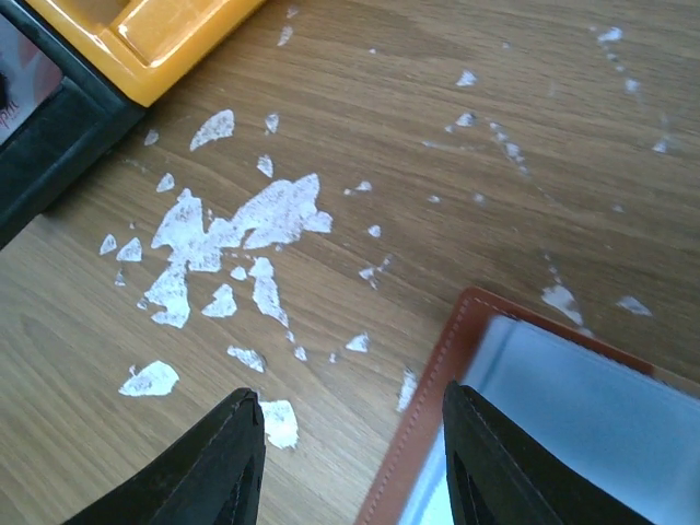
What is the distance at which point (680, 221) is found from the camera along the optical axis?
12.3 cm

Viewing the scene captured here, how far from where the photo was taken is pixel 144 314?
203 mm

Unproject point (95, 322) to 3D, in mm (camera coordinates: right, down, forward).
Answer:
(-130, 29, 216)

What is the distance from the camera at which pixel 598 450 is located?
0.118m

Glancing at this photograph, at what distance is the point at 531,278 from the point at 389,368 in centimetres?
5.7

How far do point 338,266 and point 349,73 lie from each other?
0.078 meters

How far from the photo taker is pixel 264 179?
7.20 inches

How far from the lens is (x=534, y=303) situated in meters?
0.137

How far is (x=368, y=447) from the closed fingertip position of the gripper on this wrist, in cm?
6.7

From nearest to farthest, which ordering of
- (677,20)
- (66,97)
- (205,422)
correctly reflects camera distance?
(205,422)
(677,20)
(66,97)

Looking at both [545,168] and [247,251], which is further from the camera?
[247,251]

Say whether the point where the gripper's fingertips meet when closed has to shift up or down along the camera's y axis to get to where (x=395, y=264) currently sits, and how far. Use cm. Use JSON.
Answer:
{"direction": "up", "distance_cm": 3.3}

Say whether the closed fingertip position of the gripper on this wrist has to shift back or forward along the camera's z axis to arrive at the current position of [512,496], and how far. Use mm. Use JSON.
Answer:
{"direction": "back", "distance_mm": 34}

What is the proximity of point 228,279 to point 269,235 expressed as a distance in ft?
0.090

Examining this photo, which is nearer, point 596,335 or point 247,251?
point 596,335

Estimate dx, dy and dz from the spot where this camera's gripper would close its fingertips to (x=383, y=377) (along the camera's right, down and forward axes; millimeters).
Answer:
(11, 8, 58)

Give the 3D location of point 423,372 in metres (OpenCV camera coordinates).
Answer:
(0.025, 0.038, 0.149)

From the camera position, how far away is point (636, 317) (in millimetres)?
125

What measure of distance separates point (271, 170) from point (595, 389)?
0.465ft

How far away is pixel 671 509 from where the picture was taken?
0.110m

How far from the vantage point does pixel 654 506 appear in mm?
112

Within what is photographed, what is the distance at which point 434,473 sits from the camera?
0.442 feet

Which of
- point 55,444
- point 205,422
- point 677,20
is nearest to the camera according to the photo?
point 205,422

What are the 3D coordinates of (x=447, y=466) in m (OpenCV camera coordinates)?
(0.022, 0.046, 0.097)

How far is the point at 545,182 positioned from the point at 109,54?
16.5 cm

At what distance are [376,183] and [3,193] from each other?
0.163 m

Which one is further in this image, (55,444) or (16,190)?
(55,444)
